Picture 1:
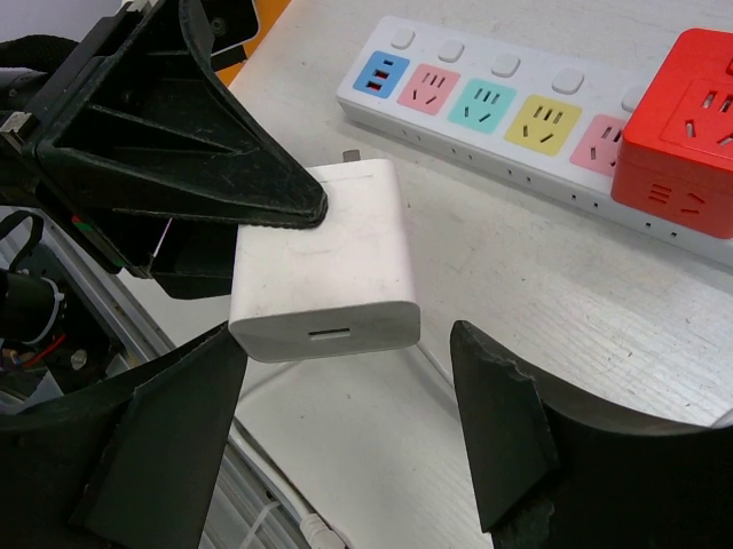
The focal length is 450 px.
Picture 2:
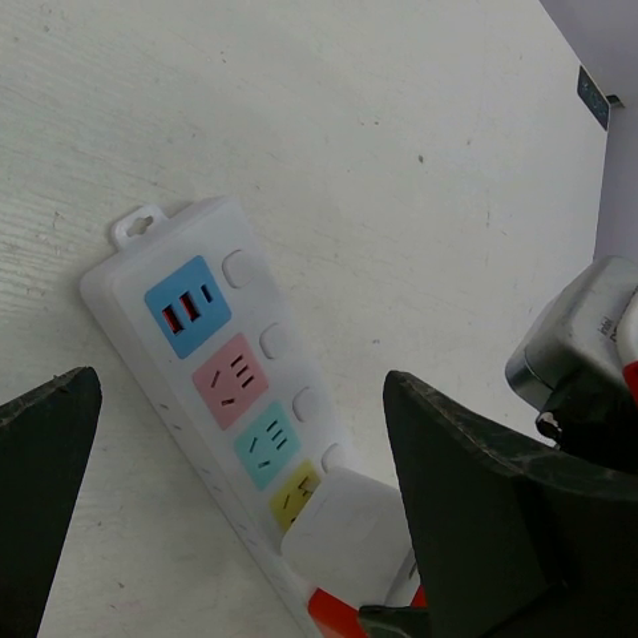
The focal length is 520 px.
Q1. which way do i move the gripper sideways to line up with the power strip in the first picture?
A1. Right.

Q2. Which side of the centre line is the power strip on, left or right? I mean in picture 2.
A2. Left.

